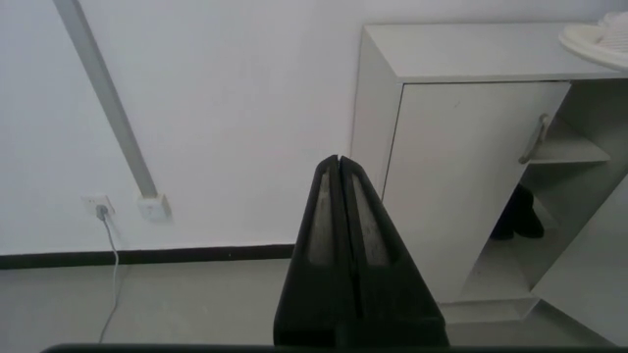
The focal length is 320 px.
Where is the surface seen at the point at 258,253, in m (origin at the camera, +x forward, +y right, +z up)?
(1.054, -0.173, -0.244)

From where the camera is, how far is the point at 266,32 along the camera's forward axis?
641mm

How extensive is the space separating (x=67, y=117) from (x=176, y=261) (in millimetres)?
539

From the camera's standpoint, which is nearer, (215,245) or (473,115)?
(473,115)

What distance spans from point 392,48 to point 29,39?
0.696 meters

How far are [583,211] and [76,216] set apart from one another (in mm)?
1306

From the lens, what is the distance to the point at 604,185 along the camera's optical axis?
645mm

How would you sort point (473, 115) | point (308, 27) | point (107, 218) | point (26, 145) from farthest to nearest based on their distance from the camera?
point (107, 218) → point (26, 145) → point (308, 27) → point (473, 115)

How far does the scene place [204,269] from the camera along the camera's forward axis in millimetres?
1049

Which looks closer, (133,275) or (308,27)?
(308,27)

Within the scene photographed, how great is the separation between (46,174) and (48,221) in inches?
7.57

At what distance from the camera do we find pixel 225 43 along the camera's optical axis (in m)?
0.650

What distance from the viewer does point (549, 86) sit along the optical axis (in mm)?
443

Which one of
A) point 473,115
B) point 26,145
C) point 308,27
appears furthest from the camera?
point 26,145

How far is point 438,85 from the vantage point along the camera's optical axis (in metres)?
0.426

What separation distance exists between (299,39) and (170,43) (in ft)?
0.859

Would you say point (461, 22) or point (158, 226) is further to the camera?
point (158, 226)

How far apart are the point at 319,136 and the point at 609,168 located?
61.1 centimetres

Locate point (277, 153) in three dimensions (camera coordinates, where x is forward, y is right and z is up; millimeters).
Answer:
(820, -87, 67)

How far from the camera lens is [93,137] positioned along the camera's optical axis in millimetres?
765

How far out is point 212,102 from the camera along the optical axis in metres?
0.725

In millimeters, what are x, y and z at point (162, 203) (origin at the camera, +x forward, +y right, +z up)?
(884, -411, -66)

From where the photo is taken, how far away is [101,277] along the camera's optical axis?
1033mm
